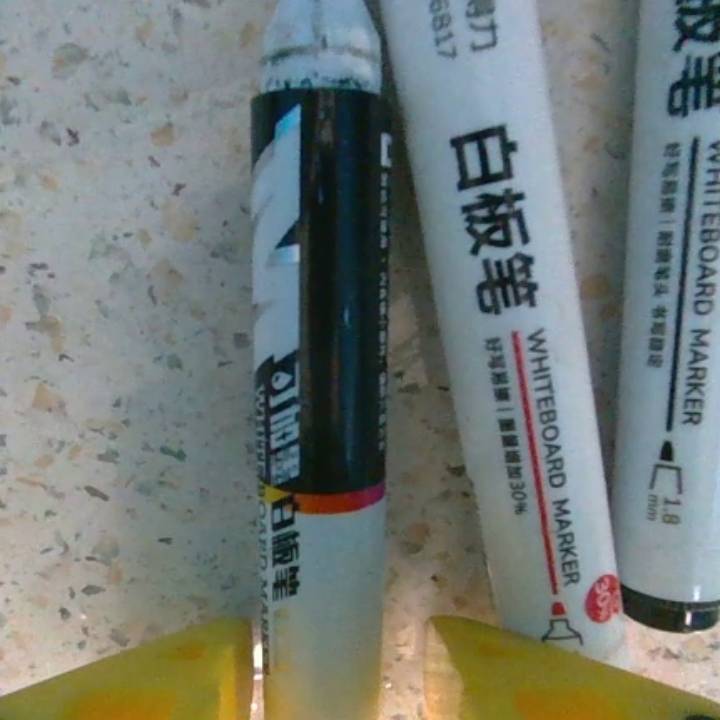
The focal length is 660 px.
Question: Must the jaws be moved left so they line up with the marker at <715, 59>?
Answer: no

